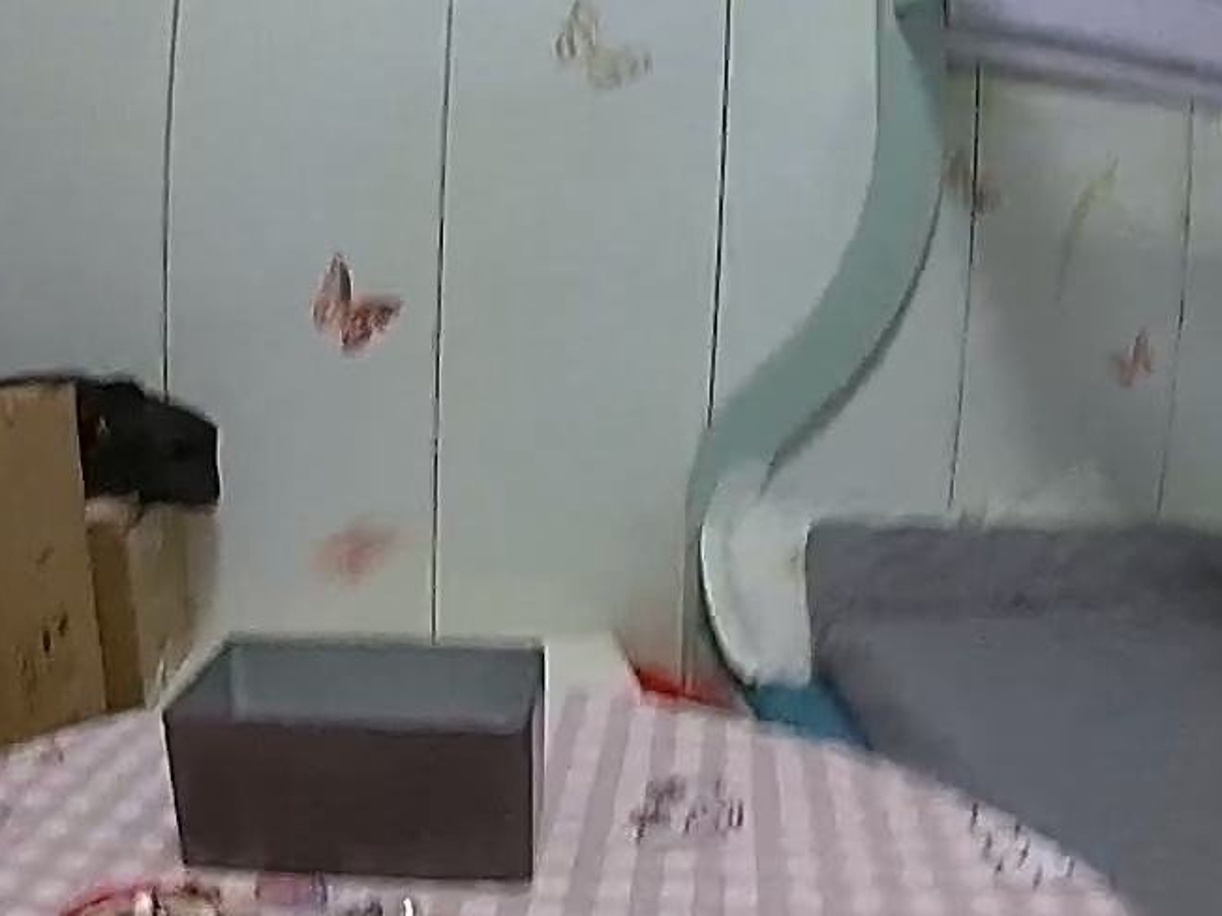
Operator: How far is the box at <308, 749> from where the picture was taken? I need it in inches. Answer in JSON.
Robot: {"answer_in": 16.5}
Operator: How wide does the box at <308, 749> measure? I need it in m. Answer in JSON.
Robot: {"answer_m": 0.141}
